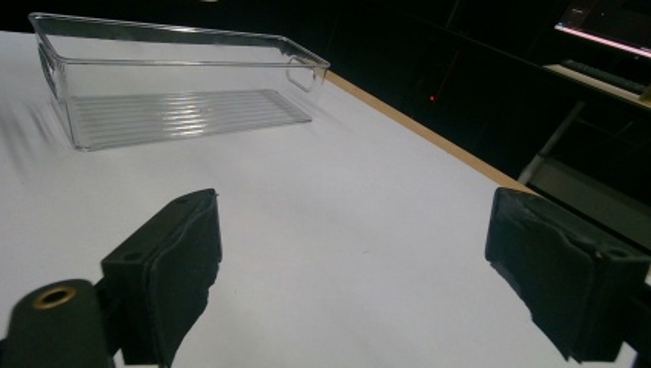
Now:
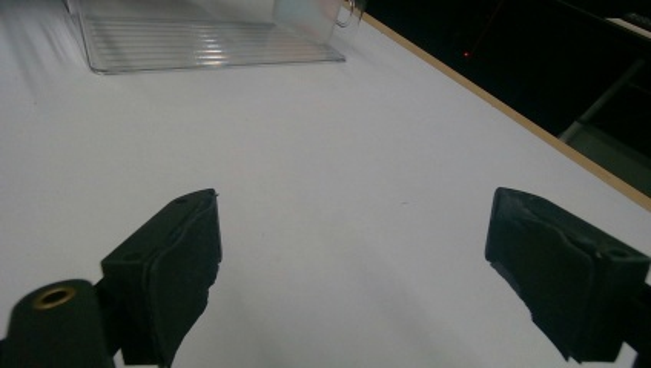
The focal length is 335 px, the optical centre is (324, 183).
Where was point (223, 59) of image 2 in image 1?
[199, 128]
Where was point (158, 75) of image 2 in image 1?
[139, 148]
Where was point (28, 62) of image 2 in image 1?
[17, 145]
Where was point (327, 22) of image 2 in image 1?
[293, 88]
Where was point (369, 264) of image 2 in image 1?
[336, 311]
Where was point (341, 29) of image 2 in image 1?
[306, 94]
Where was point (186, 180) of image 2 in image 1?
hidden
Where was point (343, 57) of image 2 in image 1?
[309, 118]
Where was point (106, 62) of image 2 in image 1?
[90, 139]
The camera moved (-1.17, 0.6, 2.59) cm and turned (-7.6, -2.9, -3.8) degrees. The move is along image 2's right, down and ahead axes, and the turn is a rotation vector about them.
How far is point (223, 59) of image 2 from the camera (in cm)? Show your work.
Match in image 1: (199, 128)
Lens distortion: small
Without the rotation = (199, 128) rotated by (7.6, 2.9, 3.8) degrees = (220, 75)
Shift in y = 75 - 59 = 16 px
Pixels from centre = 75 - 183 = -108 px
Depth = (focal length × move down - pixels from centre × move ahead) / shift = (335 × 0.6 - (-108) × 2.59) / 16 = (201 - (-279.72)) / 16 = 480.72 / 16 = 30.0 cm
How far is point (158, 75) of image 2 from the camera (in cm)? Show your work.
Match in image 1: (139, 148)
Lens distortion: small
Without the rotation = (139, 148) rotated by (7.6, 2.9, 3.8) degrees = (160, 92)
Shift in y = 92 - 75 = 17 px
Pixels from centre = 92 - 183 = -91 px
Depth = (focal length × move down - pixels from centre × move ahead) / shift = (335 × 0.6 - (-91) × 2.59) / 17 = (201 - (-235.69)) / 17 = 436.69 / 17 = 25.7 cm
